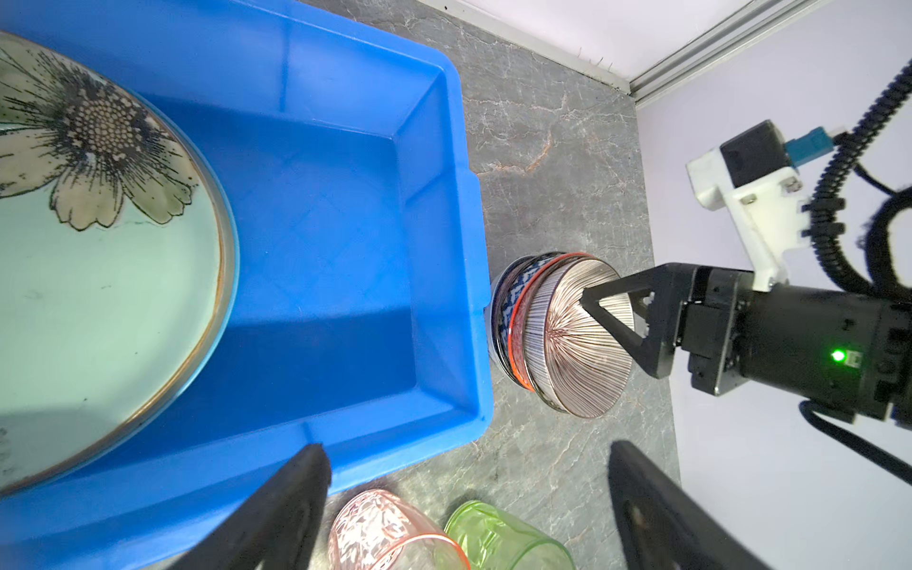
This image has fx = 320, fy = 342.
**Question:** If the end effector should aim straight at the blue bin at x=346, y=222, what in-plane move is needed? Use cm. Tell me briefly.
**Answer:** Correction is 9.3 cm left and 0.8 cm up.

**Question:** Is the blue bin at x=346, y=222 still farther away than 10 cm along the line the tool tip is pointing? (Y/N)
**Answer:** Y

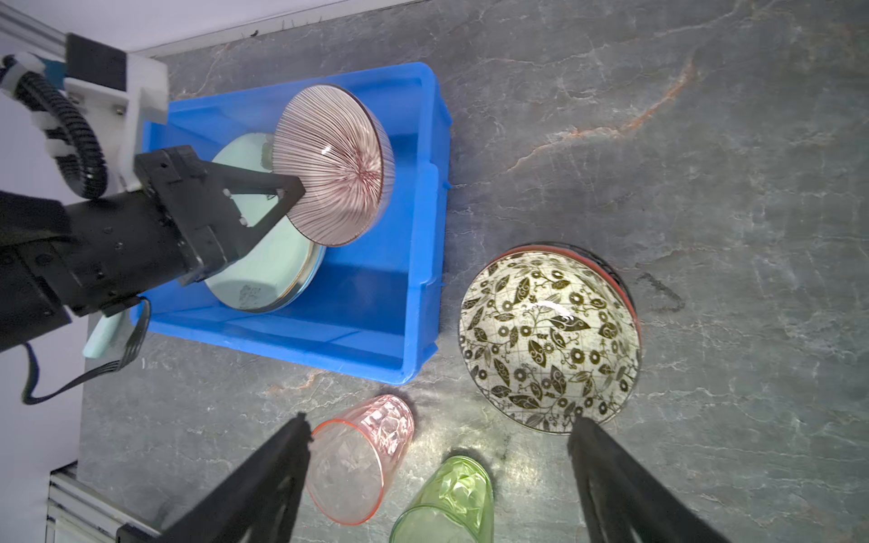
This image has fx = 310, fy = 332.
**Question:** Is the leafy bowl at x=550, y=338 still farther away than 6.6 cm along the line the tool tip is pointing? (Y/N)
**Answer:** Y

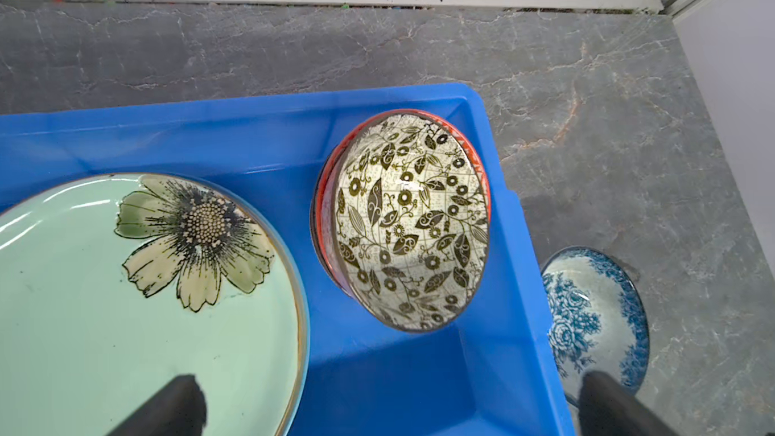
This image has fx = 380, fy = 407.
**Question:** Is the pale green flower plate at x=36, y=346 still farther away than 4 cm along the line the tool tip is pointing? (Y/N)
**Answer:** Y

